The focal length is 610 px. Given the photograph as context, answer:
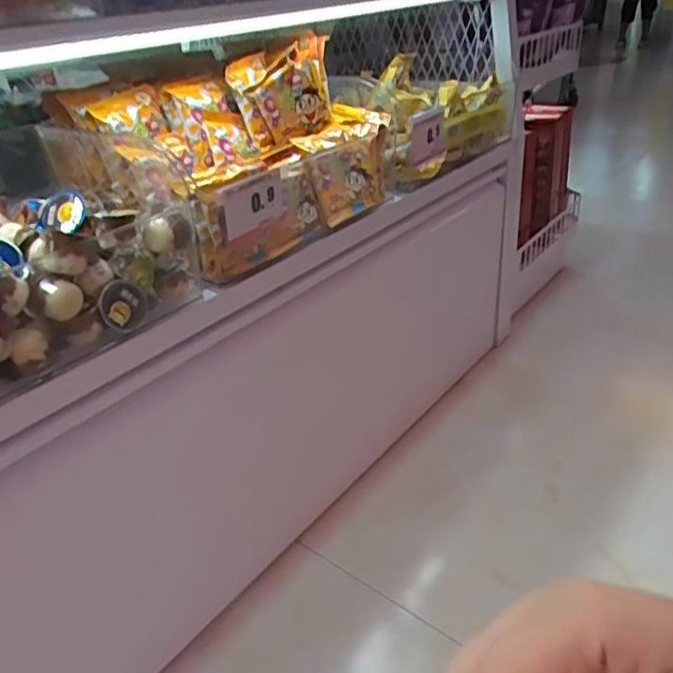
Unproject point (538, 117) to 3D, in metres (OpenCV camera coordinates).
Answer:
(0.402, -0.437, 1.223)

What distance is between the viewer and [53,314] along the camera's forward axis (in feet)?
1.639

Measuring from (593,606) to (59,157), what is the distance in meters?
0.723

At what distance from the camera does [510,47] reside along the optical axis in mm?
1024

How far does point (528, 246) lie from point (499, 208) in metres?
0.181

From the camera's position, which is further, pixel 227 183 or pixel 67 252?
pixel 227 183

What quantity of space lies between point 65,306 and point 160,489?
312 mm

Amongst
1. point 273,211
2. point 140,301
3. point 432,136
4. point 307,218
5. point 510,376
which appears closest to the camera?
point 140,301

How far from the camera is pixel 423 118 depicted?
2.636 ft

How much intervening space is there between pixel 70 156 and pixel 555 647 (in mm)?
703

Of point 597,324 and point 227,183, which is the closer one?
point 227,183

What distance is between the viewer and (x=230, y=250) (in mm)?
615

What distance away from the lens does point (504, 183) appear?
1.002 m

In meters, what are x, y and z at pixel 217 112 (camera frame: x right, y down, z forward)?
(-0.137, -0.258, 0.706)

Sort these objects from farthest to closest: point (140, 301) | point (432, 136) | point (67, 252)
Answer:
point (432, 136) → point (140, 301) → point (67, 252)

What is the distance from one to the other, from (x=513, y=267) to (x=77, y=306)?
2.744 ft

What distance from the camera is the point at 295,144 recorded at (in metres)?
0.710

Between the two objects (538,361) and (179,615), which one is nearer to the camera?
(179,615)

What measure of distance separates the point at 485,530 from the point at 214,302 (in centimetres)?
49.3

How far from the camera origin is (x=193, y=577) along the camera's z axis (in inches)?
29.51

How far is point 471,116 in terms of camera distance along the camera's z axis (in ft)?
2.897

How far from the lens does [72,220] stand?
53.2cm

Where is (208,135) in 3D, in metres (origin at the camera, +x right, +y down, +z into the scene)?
(-0.143, -0.224, 0.687)
